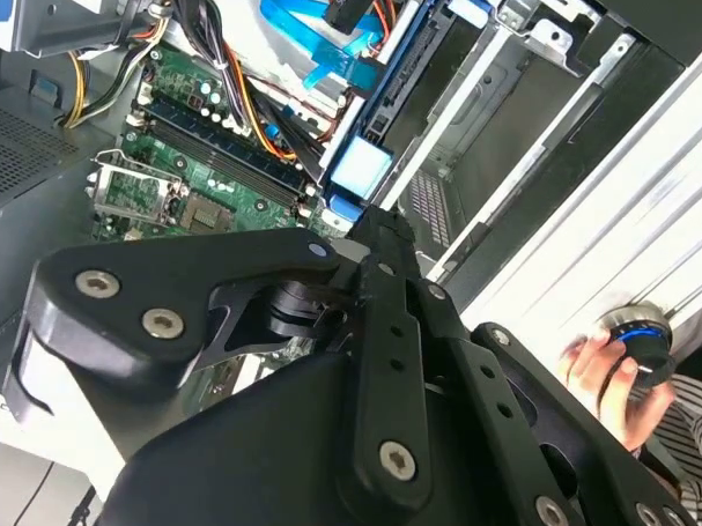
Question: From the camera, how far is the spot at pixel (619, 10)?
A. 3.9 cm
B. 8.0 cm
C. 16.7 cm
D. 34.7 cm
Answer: C

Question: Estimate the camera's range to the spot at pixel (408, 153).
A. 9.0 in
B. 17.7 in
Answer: A

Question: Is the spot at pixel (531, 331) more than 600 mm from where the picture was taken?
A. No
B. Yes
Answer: A

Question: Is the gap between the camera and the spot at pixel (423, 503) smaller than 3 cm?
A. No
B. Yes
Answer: A

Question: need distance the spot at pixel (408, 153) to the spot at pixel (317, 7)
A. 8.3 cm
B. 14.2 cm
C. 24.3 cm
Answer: A

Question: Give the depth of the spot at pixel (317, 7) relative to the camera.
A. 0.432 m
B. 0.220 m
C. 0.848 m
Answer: B

